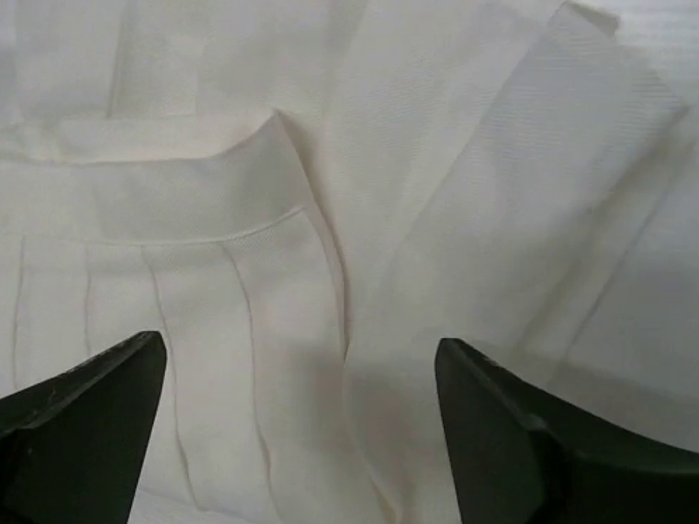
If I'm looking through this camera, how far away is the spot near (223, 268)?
22.5 centimeters.
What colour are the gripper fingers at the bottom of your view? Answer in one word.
Black
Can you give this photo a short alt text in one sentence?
Two dark gripper fingers hover over folded, pale cloth with stitched pleats and a band along one edge.
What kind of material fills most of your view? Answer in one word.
Fabric
